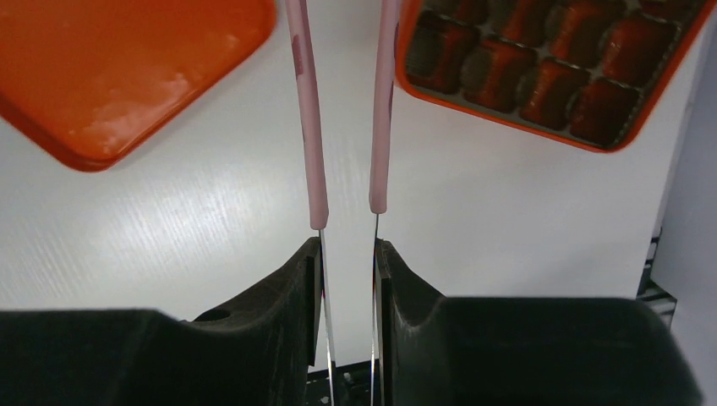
How far is it, along the gripper's heading, from the fingertips to the orange lid, in cm? -> 14.0
State whether the orange lid appears left or right of the gripper. -> left
